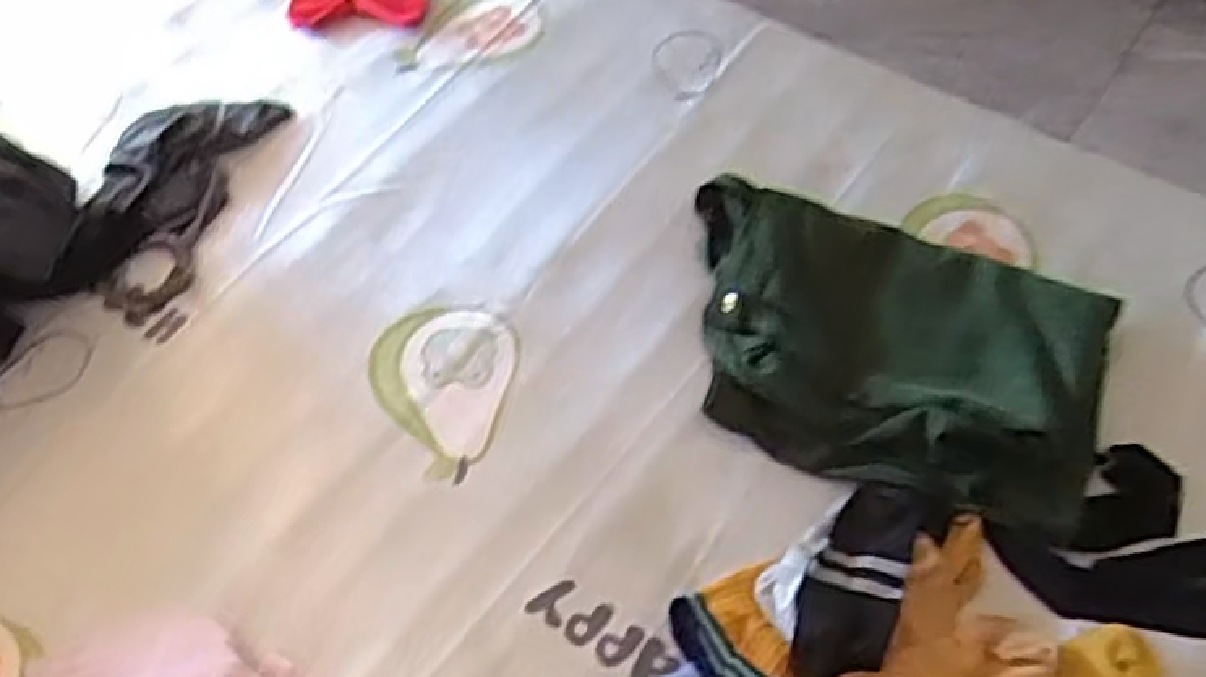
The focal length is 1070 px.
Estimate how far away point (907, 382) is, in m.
0.934
